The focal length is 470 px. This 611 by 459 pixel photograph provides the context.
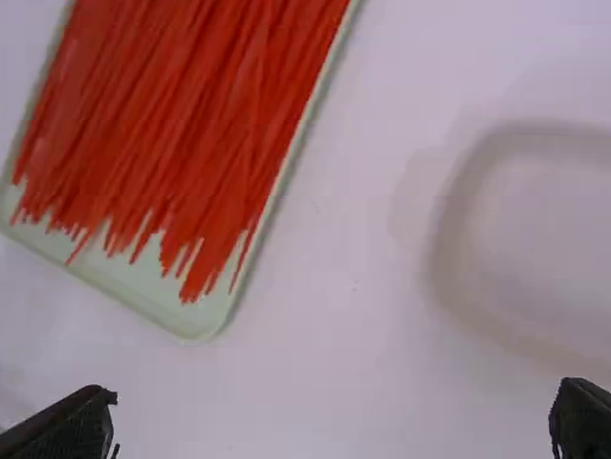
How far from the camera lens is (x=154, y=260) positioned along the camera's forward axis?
0.38m

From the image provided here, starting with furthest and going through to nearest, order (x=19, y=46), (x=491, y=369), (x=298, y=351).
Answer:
(x=19, y=46)
(x=298, y=351)
(x=491, y=369)

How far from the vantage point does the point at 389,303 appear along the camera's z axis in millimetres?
308

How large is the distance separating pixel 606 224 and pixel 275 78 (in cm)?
24.2

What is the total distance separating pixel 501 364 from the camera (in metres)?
0.28

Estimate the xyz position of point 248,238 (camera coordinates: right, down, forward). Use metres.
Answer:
(-0.041, 0.007, 0.346)

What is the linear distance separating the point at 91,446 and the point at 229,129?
29.4cm

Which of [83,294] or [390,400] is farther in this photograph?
[83,294]

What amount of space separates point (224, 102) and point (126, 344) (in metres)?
0.21

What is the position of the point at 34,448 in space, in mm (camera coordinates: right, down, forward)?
(-42, 34, 73)

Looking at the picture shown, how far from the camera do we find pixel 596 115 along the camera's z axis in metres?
0.28

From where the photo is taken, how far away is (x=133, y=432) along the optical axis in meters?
0.37

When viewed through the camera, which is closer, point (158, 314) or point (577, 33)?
point (577, 33)

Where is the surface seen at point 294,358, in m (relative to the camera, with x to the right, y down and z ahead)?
(-0.007, 0.091, 0.328)

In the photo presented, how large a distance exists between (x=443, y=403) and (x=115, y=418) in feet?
0.85

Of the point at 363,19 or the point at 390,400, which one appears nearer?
the point at 390,400

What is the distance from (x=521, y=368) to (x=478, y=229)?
8.9 cm

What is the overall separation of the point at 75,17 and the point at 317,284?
1.072 ft

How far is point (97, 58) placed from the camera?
0.41 meters

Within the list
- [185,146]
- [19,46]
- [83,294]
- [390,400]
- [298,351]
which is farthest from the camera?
[19,46]

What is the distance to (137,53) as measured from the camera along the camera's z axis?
0.39 meters

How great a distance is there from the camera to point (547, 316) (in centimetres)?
27.1

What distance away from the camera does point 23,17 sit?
17.91 inches
